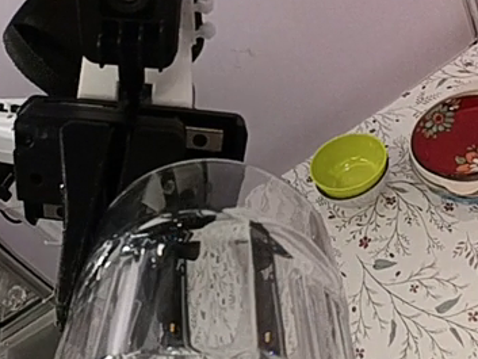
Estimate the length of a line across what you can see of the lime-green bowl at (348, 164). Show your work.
Physical size ≈ 10.8 cm
Edge pixels: (310, 166), (385, 166)
Size in pixels = 385 - 310 = 75 px
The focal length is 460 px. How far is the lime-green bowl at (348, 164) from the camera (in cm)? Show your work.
Depth = focal length · physical size / size in pixels = 460 · 10.8 / 75 = 66.2 cm
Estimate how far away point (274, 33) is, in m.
0.723
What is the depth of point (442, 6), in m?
0.749
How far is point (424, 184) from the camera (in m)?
0.603
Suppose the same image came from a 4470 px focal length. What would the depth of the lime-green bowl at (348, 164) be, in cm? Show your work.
Depth = focal length · physical size / size in pixels = 4470 · 10.8 / 75 = 643.7 cm
